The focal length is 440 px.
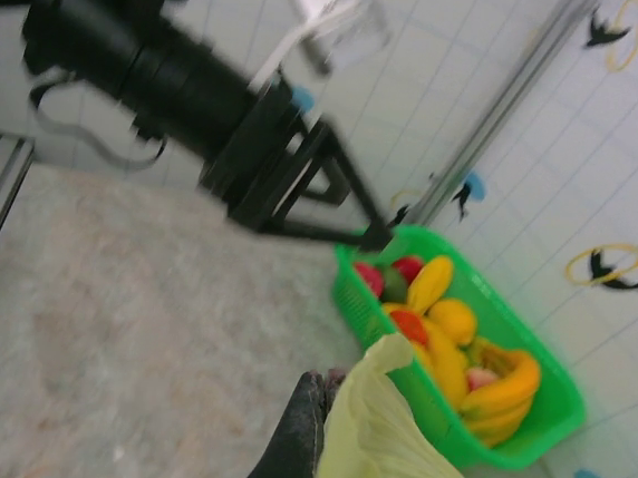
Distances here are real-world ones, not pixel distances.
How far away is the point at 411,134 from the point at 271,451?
81.0 centimetres

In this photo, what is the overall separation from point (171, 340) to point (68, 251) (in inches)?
7.07

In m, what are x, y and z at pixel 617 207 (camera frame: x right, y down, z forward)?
(0.416, -0.043, 0.606)

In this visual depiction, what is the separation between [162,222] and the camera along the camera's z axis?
2.150 ft

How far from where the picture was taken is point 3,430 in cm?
37.9

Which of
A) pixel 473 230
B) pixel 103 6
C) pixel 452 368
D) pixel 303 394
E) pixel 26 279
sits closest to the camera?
pixel 303 394

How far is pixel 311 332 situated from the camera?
2.028 ft

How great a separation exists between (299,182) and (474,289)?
586mm

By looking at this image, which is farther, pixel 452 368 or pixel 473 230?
pixel 473 230

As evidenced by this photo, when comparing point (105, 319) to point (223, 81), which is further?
point (105, 319)

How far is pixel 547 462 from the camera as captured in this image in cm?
63.7

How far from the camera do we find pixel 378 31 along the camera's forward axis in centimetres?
22.4

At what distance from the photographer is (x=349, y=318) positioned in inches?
25.37

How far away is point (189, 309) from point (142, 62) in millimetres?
401

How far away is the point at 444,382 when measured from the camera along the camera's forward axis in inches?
22.44

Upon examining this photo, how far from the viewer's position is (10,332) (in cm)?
44.2

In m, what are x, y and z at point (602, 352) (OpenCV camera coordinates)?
(0.387, 0.155, 0.595)

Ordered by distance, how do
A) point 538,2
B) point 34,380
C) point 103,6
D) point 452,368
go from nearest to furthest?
point 103,6 < point 34,380 < point 452,368 < point 538,2

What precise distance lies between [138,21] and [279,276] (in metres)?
0.50

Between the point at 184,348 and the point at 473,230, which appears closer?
the point at 184,348

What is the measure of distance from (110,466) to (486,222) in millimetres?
696

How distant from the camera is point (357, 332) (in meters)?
0.64

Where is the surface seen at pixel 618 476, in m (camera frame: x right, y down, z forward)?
(0.380, 0.302, 0.555)
